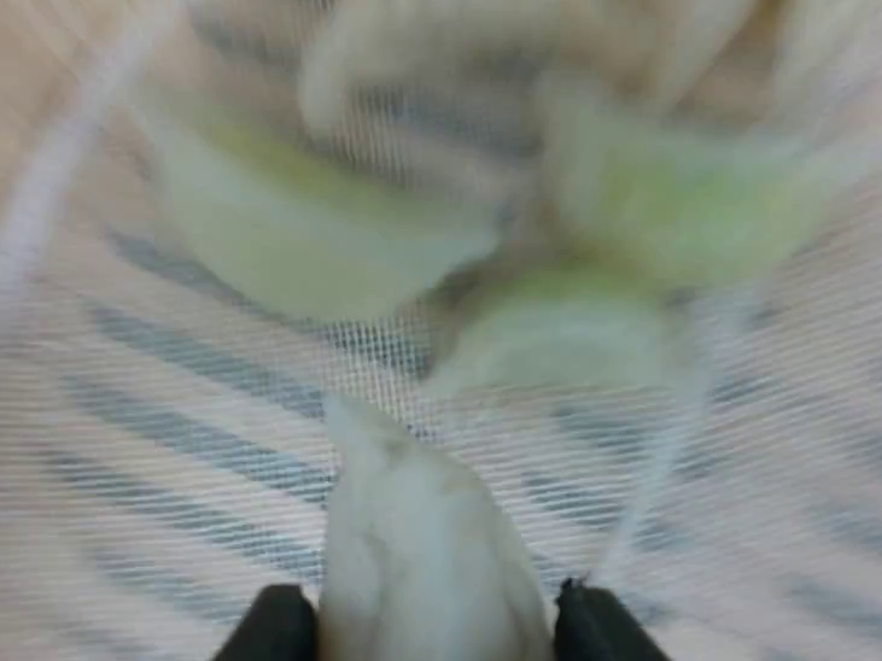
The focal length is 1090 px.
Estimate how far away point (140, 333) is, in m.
0.178
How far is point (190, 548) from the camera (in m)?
0.179
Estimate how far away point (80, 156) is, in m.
0.169
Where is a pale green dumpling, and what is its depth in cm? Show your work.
Location: (691, 202)
Edges: (544, 164), (815, 233)
Apparent span = √((815 − 544)² + (233 − 164)²) = 280 px
True span ≈ 4.6 cm
Distance = focal length × true span / apparent span = 1090 × 4.6 / 280 = 17.9 cm
